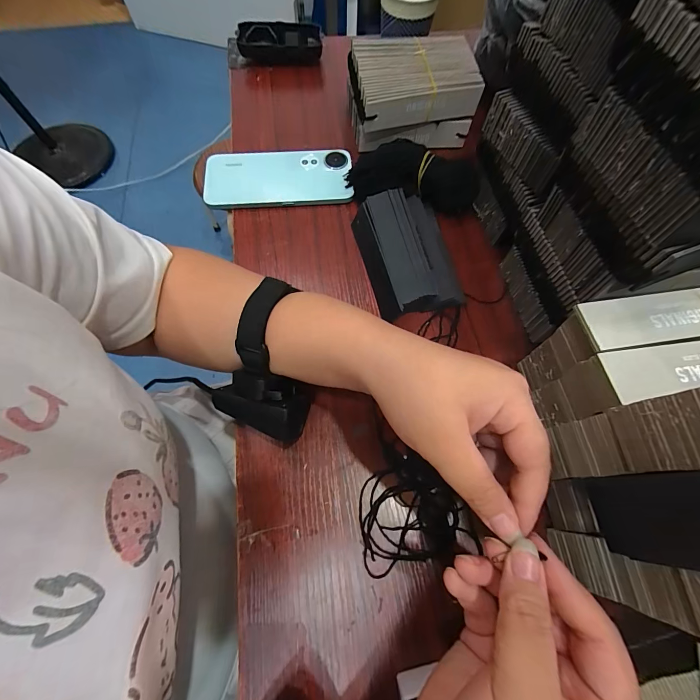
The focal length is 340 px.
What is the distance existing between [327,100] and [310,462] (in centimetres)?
62.1

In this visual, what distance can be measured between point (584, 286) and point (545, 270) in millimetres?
43

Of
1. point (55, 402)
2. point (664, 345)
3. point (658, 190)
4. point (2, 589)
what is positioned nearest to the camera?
point (2, 589)

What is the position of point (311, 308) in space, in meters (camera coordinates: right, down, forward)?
(-0.025, -0.027, 0.219)

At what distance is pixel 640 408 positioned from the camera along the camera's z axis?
16.4 centimetres

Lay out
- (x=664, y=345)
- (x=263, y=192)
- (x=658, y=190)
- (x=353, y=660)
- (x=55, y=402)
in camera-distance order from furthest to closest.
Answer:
(x=263, y=192), (x=353, y=660), (x=664, y=345), (x=658, y=190), (x=55, y=402)

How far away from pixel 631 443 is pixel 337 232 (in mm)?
297

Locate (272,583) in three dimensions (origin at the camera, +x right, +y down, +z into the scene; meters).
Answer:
(-0.054, 0.162, 0.237)

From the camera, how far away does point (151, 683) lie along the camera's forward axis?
154 millimetres

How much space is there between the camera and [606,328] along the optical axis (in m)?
0.200

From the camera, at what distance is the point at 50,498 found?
13.5 centimetres

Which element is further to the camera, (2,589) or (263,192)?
(263,192)

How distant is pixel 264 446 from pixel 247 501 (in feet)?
0.136

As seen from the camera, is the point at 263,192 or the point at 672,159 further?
the point at 263,192

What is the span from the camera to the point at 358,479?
265mm

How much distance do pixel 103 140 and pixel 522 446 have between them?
1917 mm

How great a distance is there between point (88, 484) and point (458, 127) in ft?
1.519

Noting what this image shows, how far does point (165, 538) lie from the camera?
0.601 feet

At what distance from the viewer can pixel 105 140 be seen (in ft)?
4.648

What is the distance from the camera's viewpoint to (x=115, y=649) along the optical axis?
0.143 m

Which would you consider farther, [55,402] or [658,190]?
[658,190]

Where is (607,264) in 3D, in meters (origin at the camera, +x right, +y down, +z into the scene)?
(0.171, -0.057, 0.224)

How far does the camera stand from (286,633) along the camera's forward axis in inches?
8.93
